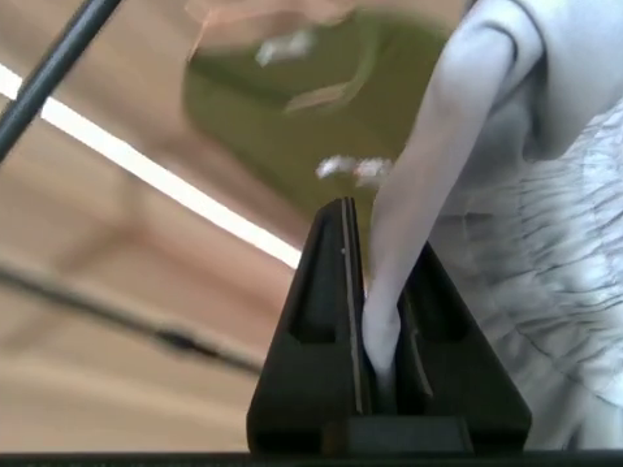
Q: how far behind point [74, 354], depth-wise, is point [206, 390]? A rough figure will do.
A: 8in
Q: how far behind point [87, 94], depth-wise, is point [99, 262]? A rough figure will do.
A: 5in
Q: how far behind point [100, 111], depth-wise, is point [154, 405]? A rough figure will do.
A: 13in
Q: Could you estimate how far point [65, 364] is from the camera? A rough figure will do.
A: 30in
